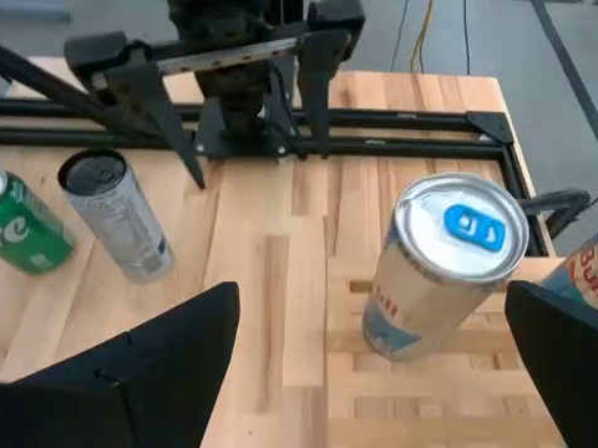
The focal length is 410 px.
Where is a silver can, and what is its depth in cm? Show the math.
Location: (97, 181)
Opposite edges: (93, 231), (143, 198)
Size in the image = √((143 - 93)² + (231 - 198)²) = 60 px
Physical size ≈ 5.2 cm
Distance from the camera = focal length · physical size / size in the image = 410 · 5.2 / 60 = 35.5 cm
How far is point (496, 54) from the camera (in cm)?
212.2
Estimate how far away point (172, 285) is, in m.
0.456
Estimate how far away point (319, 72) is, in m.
0.264
